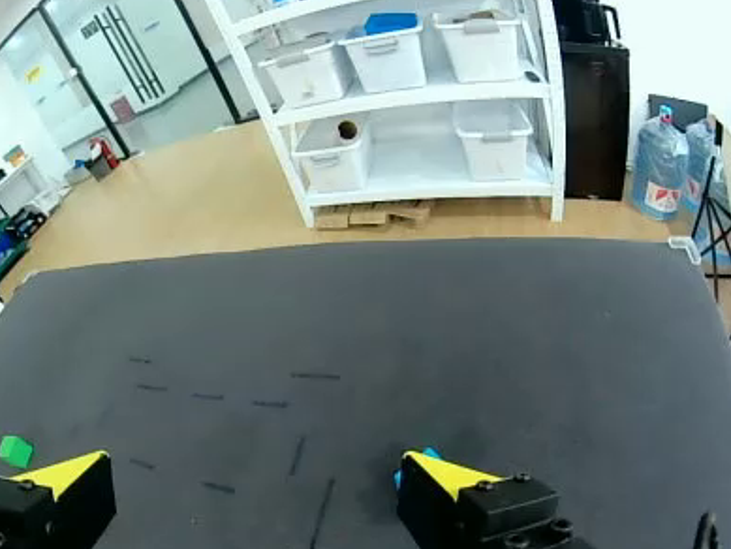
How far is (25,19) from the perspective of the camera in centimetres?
231.9

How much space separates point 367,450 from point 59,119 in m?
4.888

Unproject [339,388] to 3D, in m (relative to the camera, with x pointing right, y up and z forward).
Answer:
(-0.021, -0.095, 0.326)

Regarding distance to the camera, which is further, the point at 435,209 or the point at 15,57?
the point at 15,57

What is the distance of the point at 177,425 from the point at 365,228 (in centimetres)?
145.4

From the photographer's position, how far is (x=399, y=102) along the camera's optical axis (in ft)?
4.300

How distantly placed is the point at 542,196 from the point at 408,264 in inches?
50.48

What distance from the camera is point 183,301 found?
0.459m

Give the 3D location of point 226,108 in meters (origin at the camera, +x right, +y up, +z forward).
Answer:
(-1.148, 1.516, 3.172)

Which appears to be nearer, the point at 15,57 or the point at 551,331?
the point at 551,331

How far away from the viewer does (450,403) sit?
0.296m

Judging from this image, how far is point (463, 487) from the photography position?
3.02 inches

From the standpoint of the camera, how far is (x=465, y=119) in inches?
59.29

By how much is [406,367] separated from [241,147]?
2.900 metres

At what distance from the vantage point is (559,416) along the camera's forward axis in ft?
0.870

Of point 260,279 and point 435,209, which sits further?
point 435,209

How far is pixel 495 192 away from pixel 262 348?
1.340 meters

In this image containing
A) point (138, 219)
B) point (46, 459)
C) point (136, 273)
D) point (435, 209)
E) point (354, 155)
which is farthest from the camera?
point (138, 219)

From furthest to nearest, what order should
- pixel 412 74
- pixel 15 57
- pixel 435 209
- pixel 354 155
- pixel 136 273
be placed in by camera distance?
pixel 15 57 → pixel 435 209 → pixel 354 155 → pixel 412 74 → pixel 136 273

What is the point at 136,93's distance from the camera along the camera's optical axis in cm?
306.5

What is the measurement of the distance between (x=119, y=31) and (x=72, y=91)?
1.002 m

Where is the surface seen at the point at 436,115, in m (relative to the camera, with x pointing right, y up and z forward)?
(0.367, 0.750, 1.773)

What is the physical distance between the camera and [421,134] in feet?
6.051
